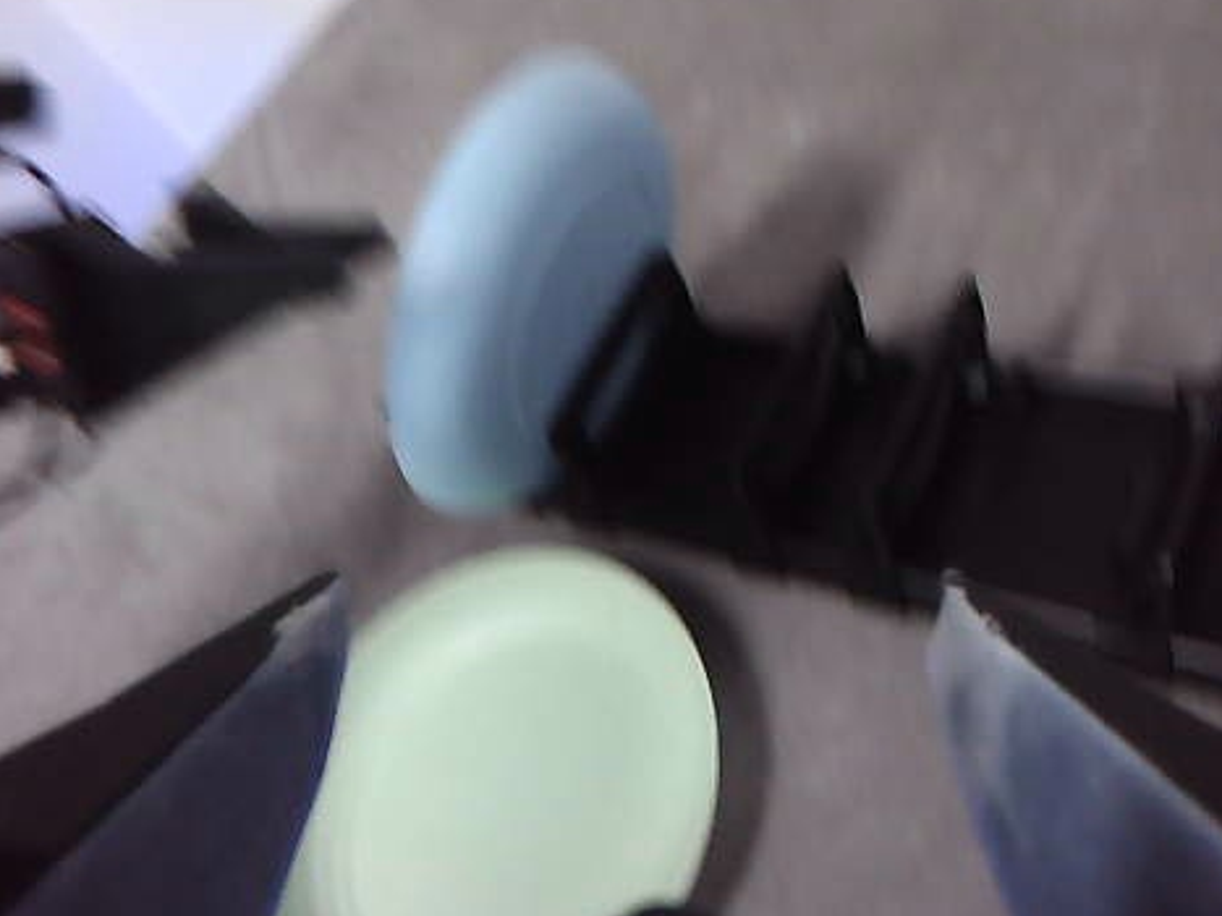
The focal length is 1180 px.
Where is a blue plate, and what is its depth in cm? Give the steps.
Pixel: (550, 202)
Opposite edges: (413, 487), (619, 75)
Size in the image = sqrt((619 - 413)**2 + (487 - 75)**2) = 461 px
True size ~ 17.9 cm
Distance = focal length * true size / size in the image = 1180 * 17.9 / 461 = 45.8 cm
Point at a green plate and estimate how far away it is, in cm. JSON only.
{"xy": [514, 796], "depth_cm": 47.8}
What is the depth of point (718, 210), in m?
0.641
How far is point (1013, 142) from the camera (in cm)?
57.8
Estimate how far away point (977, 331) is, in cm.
46.2
